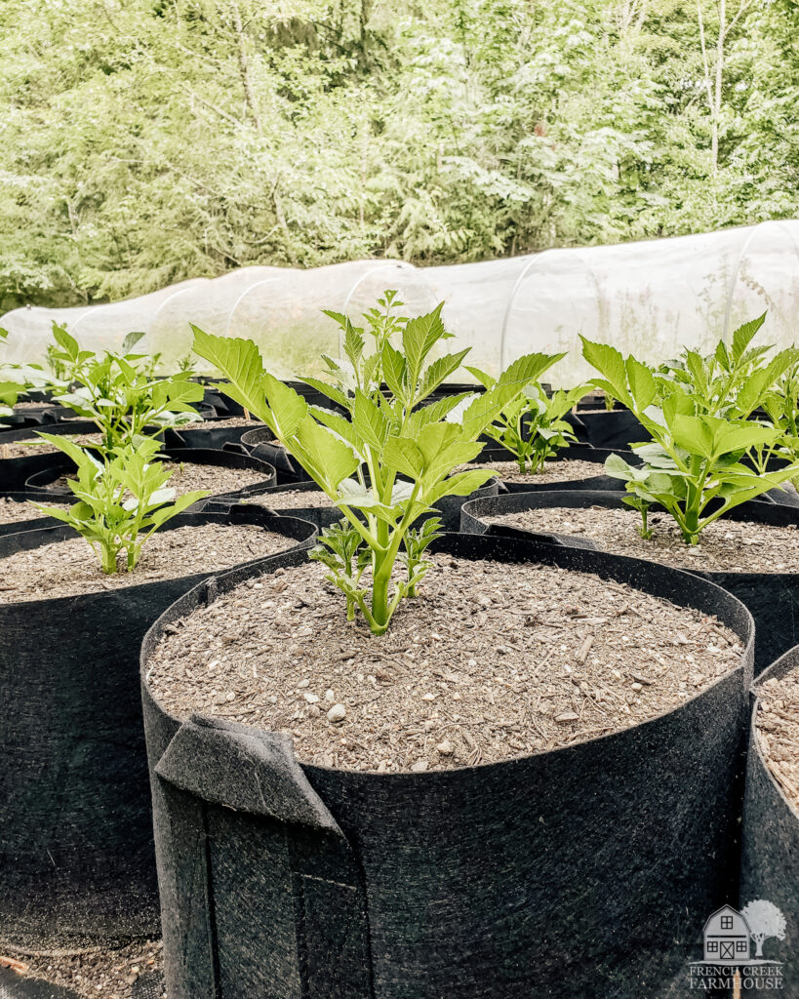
The estimated depth of the grow bag handle located at (244, 773) from the camera is 598 millimeters.
Looking through the camera, the spot at (383, 726) is about 659 millimeters away.
The scene depth at the spot at (202, 772) is 617 millimeters.
The range from the camera to the spot at (381, 721) is 665 millimeters.
The distance from the spot at (383, 726) to the grow bag handle located at (244, 773) is 102 millimeters.
The spot at (776, 736) has a depth from the camera of 652 millimeters.
